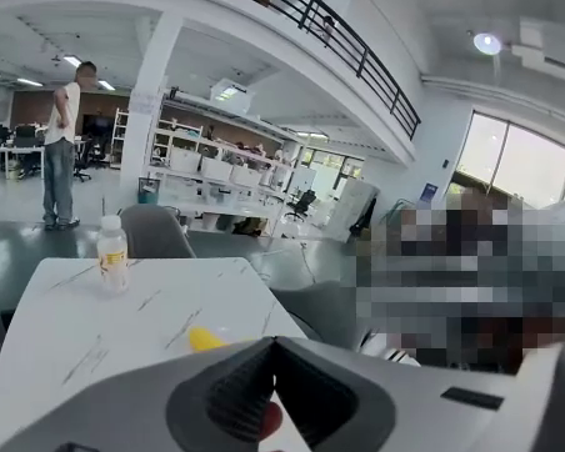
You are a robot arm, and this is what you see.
Tell me the distance from the viewpoint to the spot at (203,339). [metres] A rough figure will do. Estimated at 0.3 m.
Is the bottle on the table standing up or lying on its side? Standing upright
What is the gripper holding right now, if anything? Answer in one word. Nothing
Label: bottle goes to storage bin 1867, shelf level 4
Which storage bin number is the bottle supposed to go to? Bin 1867
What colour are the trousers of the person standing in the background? Blue
Taking 0.5 m as the threshold, is the bottle at (114,254) beyond it from the camera? Answer yes or no. No
